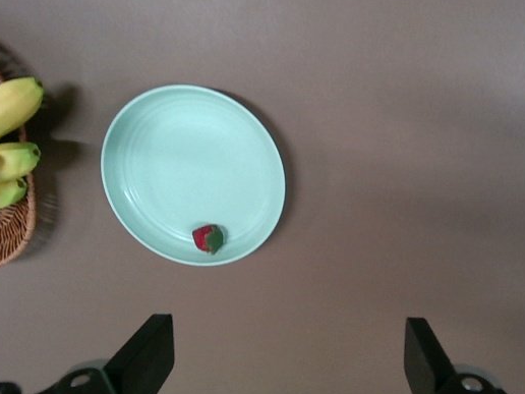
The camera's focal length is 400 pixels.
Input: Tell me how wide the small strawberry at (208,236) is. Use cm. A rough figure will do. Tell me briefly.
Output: In reality, the small strawberry at (208,236) is 3 cm wide.
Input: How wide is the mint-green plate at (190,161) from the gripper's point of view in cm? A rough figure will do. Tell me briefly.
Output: The estimated width of the mint-green plate at (190,161) is 20 cm.
